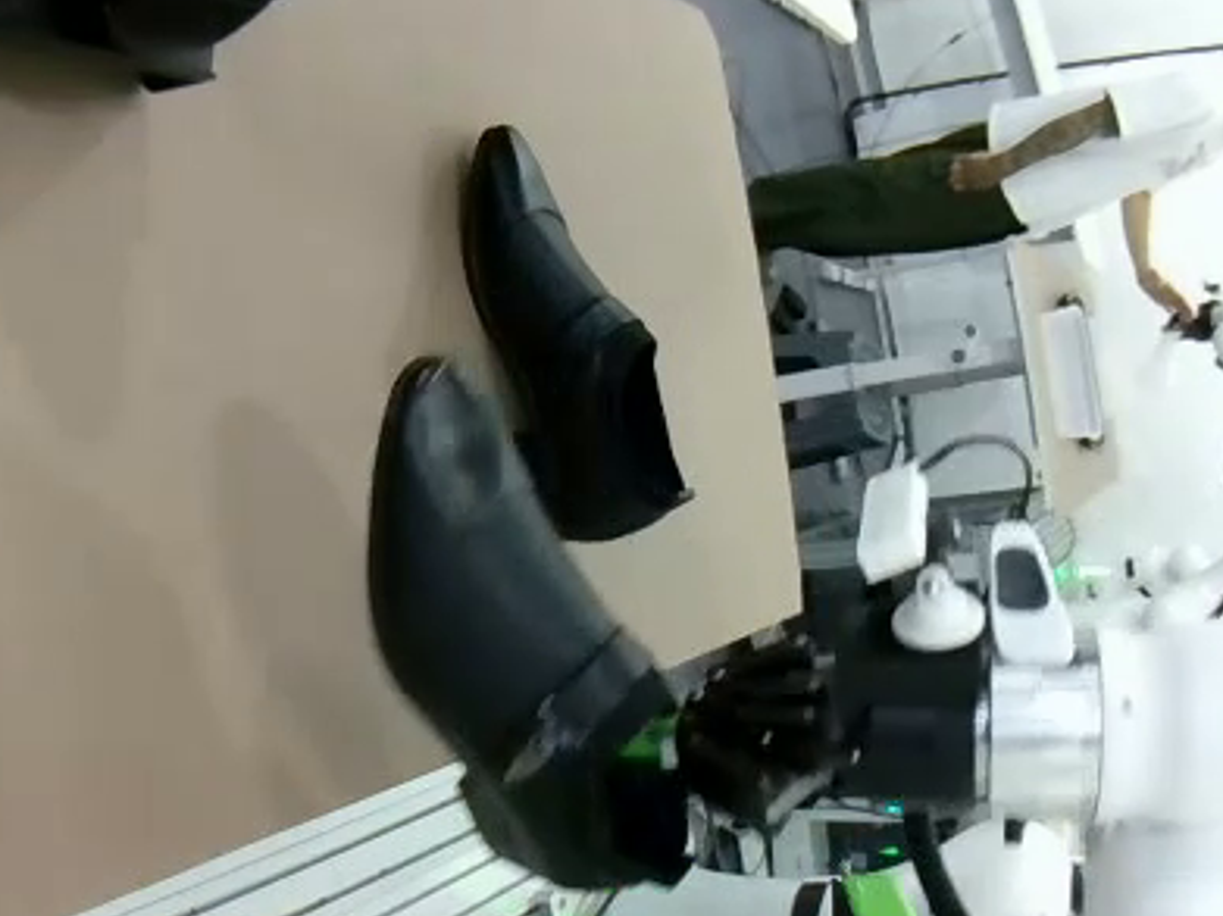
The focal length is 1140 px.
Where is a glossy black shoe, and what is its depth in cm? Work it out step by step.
Position in the image: (577, 351)
Endpoints: (500, 126), (632, 530)
Span in the image = √((632 − 500)² + (530 − 126)²) = 425 px
Physical span ≈ 27.1 cm
Distance = focal length × physical span / span in the image = 1140 × 27.1 / 425 = 72.7 cm
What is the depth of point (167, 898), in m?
0.656
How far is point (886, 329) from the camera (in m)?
3.676
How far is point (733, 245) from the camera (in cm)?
99.8
